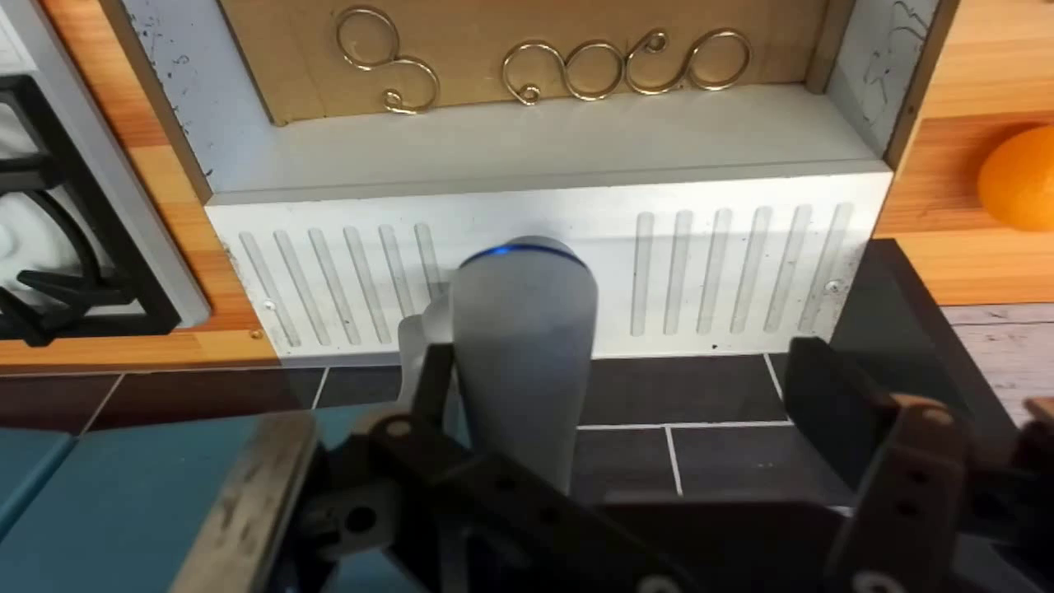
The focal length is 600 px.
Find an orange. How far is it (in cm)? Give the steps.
Location: (1015, 178)
Edge pixels: (1015, 136), (1015, 227)
Size in pixels = 227 - 136 = 91 px
True size: about 3.7 cm
Depth = focal length * true size / size in pixels = 600 * 3.7 / 91 = 24.4 cm
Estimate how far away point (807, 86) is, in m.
0.345
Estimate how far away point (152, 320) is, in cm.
35.8
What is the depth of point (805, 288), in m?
0.321
